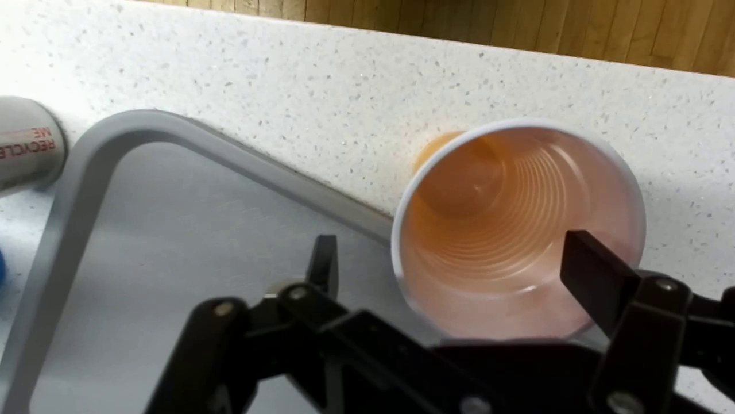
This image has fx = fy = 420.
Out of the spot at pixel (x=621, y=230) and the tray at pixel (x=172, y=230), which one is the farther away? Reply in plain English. Between the spot at pixel (x=621, y=230) and the tray at pixel (x=172, y=230), the greater distance from the camera belongs to the tray at pixel (x=172, y=230).
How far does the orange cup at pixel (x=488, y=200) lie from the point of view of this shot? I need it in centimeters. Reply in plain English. The orange cup at pixel (x=488, y=200) has a depth from the camera of 25.7 cm.
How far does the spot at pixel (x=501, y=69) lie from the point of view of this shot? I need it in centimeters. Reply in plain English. From the viewpoint of this photo, the spot at pixel (x=501, y=69) is 24.9 cm away.
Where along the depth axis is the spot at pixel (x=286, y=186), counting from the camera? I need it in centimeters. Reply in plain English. The camera sees the spot at pixel (x=286, y=186) at a depth of 25.1 cm.
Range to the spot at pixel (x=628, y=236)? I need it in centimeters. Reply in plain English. Measured from the camera, the spot at pixel (x=628, y=236) is 17.4 cm away.
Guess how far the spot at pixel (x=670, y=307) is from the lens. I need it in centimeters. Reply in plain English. The estimated depth of the spot at pixel (x=670, y=307) from the camera is 10.1 cm.
